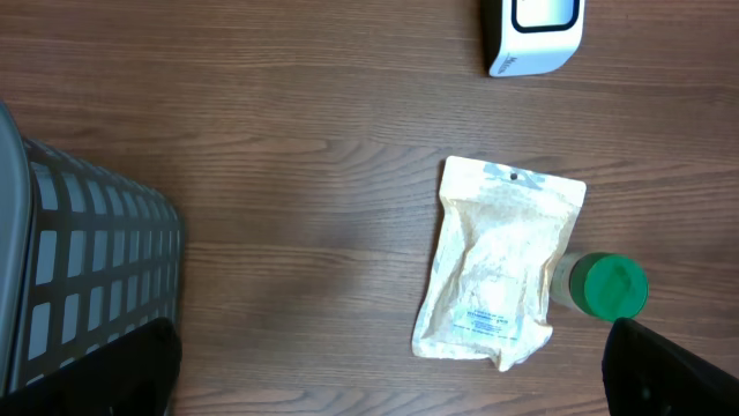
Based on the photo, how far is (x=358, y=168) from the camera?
0.433 meters

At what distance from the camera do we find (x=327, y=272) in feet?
1.398

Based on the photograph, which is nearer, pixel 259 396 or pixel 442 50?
pixel 259 396

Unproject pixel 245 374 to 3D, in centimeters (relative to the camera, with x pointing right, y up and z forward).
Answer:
(-14.1, -18.5, 41.7)

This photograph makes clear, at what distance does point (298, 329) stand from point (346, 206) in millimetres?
150

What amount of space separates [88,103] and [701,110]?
73.1 cm

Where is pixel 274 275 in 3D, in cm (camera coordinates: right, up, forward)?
(-10.9, -7.5, 42.2)

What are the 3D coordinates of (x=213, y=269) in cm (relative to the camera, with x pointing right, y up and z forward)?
(-17.7, -6.8, 41.8)

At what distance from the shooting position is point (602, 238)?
0.449m

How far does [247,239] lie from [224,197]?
55 mm

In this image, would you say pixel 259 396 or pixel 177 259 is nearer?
pixel 177 259

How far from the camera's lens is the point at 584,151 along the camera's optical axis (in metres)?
0.452

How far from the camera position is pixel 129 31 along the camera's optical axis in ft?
1.384

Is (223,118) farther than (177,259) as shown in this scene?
Yes

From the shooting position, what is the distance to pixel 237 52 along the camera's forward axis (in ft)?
1.407

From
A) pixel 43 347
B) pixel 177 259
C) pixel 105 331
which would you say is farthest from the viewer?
pixel 177 259

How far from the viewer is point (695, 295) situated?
1.490ft

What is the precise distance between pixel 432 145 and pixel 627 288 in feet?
0.809

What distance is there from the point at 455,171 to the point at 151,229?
306mm

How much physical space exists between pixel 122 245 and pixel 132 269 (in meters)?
0.026

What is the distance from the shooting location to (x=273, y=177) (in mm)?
426

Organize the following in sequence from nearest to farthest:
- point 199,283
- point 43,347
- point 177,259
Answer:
point 43,347 → point 177,259 → point 199,283

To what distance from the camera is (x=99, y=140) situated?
1.362 feet
